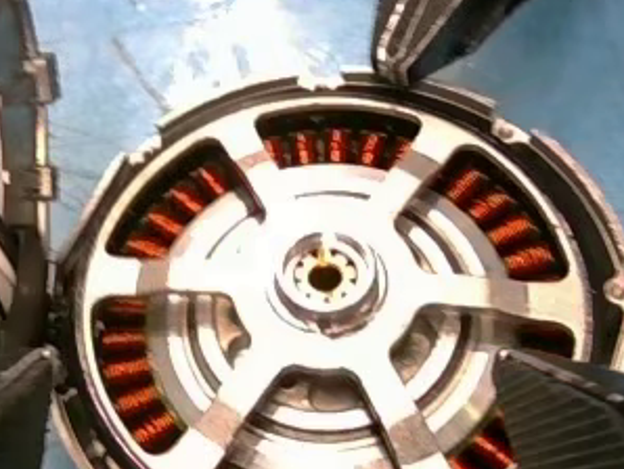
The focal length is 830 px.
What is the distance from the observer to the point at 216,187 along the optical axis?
152 mm

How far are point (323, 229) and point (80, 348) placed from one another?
4.5cm

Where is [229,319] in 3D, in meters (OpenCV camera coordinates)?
(-0.014, 0.014, 0.137)

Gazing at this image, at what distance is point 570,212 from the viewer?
14.3 cm

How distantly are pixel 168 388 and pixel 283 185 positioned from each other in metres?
0.042

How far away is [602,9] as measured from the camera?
0.210 metres

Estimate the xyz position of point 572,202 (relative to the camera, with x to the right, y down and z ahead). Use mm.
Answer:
(42, -5, 143)

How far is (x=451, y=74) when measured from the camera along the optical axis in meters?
0.200

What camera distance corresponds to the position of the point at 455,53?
15.7 cm

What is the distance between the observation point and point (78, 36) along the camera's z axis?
8.40 inches

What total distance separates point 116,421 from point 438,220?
0.207 ft

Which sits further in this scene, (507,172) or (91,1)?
(91,1)

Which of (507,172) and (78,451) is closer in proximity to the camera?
(78,451)

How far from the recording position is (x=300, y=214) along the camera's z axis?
0.144m

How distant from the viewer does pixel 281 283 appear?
135 millimetres

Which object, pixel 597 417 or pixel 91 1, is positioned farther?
pixel 91 1

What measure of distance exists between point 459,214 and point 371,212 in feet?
0.049

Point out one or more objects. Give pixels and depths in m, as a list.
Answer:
- spoked rotor (340, 277): 0.137 m
